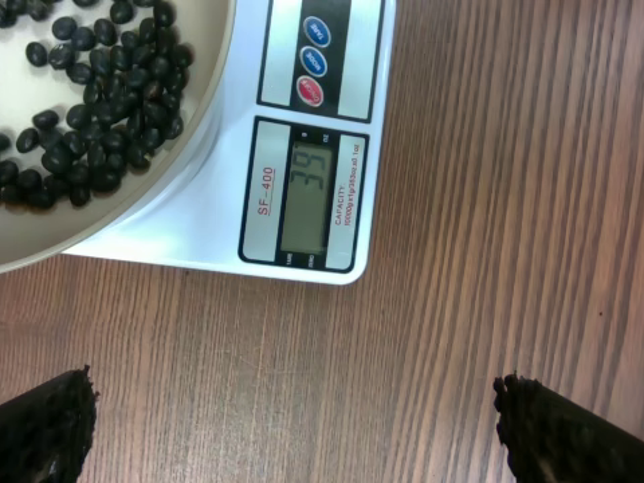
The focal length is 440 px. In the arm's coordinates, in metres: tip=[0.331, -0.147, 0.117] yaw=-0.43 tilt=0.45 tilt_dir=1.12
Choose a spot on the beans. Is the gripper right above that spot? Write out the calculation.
Beans: pixel (78, 121)
Going straight down, the gripper lands at: (302, 308)
Offset right in the picture ~ -0.090 m
Offset up in the picture ~ 0.082 m
Picture right, in the arm's axes = (cos(yaw), sin(yaw)) = (cos(-0.43), sin(-0.43)) = (0.909, -0.417)
Picture up, in the arm's axes = (-sin(yaw), cos(yaw)) = (0.417, 0.909)
Move = offset right * picture right + offset up * picture up = -0.090 * (0.909, -0.417) + 0.082 * (0.417, 0.909) = (-0.048, 0.112) m
Target = tip + move = (0.331, -0.147) + (-0.048, 0.112) = (0.283, -0.035) m
Distance to move = sqrt((-0.048)**2 + 0.112**2) = 0.122 m
Lined up (within 0.02 m)? 0.122 >= 0.02, so no
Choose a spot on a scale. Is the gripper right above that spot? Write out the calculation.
Scale: pixel (205, 201)
Going straight down, the gripper lands at: (302, 308)
Offset right in the picture ~ -0.044 m
Offset up in the picture ~ 0.052 m
Picture right, in the arm's axes = (cos(yaw), sin(yaw)) = (cos(-0.43), sin(-0.43)) = (0.909, -0.417)
Picture up, in the arm's axes = (-sin(yaw), cos(yaw)) = (0.417, 0.909)
Move = offset right * picture right + offset up * picture up = -0.044 * (0.909, -0.417) + 0.052 * (0.417, 0.909) = (-0.018, 0.066) m
Target = tip + move = (0.331, -0.147) + (-0.018, 0.066) = (0.313, -0.081) m
Distance to move = sqrt((-0.018)**2 + 0.066**2) = 0.068 m
Lined up (within 0.02 m)? 0.068 >= 0.02, so no
